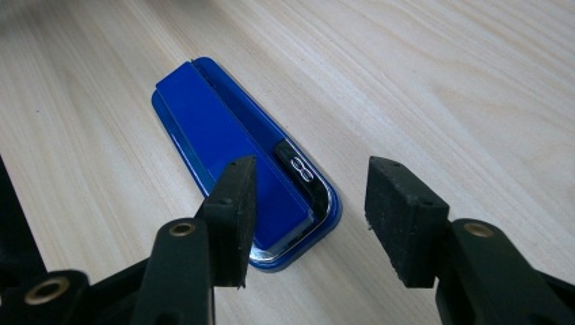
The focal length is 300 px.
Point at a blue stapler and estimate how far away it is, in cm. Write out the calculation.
Pixel: (220, 129)
Edge pixels: (171, 74), (309, 247)
Apparent size = sqrt((309 - 171)^2 + (247 - 74)^2) = 221 px
Actual size: about 12.3 cm
Depth = focal length * actual size / apparent size = 300 * 12.3 / 221 = 16.7 cm
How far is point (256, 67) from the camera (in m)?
0.193
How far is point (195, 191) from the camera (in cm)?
17.2
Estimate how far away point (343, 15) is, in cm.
19.4
